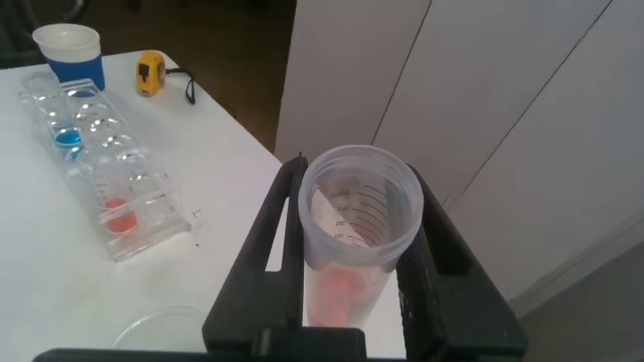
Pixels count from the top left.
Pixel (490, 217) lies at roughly 0.95 m from the camera.
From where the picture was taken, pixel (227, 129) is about 0.53 m away.
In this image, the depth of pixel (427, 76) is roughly 1.04 m.
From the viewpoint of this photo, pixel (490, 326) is 0.06 m away.
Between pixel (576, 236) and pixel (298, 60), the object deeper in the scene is pixel (298, 60).
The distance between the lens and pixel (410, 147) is 1.19 m.
